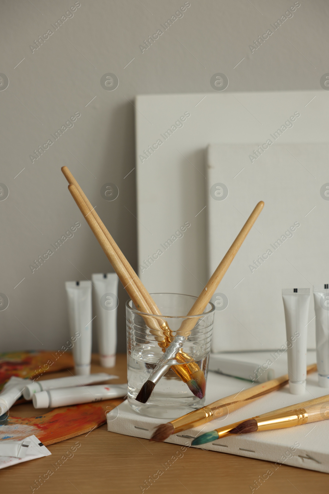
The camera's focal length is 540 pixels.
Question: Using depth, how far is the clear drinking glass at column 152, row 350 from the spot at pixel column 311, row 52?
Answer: Taking depth into account, the clear drinking glass at column 152, row 350 and the spot at pixel column 311, row 52 are 344 millimetres apart.

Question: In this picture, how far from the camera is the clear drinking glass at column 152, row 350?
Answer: The range from the camera to the clear drinking glass at column 152, row 350 is 414 millimetres.

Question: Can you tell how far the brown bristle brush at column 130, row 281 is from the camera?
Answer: From where the picture was taken, the brown bristle brush at column 130, row 281 is about 417 millimetres away.

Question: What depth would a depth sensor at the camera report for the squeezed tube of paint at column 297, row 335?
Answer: Measured from the camera, the squeezed tube of paint at column 297, row 335 is 446 millimetres away.

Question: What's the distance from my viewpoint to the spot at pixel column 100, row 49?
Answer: As far as I can tell, the spot at pixel column 100, row 49 is 542 millimetres from the camera.

